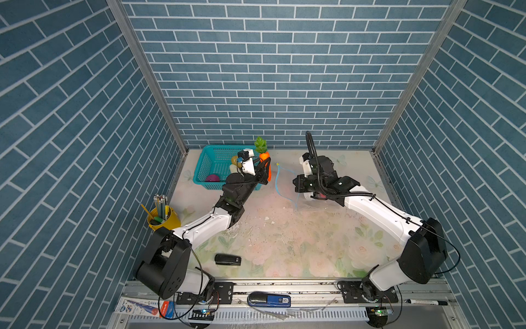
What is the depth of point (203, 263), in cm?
82.4
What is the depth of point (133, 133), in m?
0.810
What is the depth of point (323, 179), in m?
0.624
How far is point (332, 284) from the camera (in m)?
0.788
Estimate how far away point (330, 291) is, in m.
0.771
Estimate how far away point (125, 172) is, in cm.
76.4
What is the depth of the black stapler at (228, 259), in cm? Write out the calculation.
True span ≈ 11.1 cm
Edges: (213, 259), (242, 259)
Span in pixels = 242 − 213 = 29 px
Focal length ≈ 200 px
Distance from the camera = focal length × true span ÷ span in pixels = 200 × 11.1 ÷ 29 = 76.6 cm
